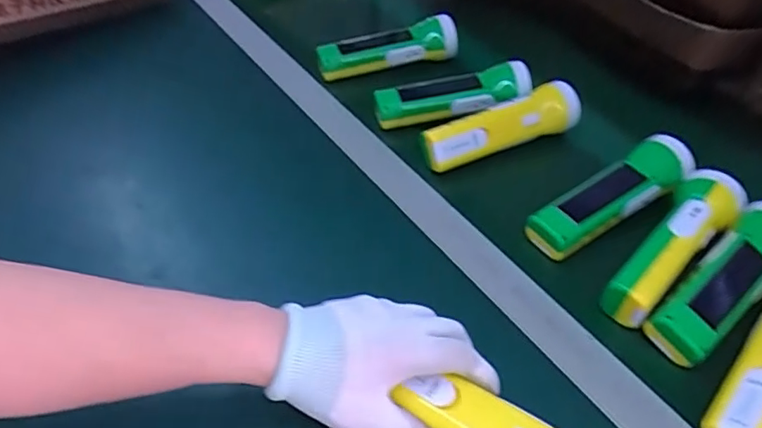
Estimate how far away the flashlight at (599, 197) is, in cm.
51.1
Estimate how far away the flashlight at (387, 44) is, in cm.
69.2
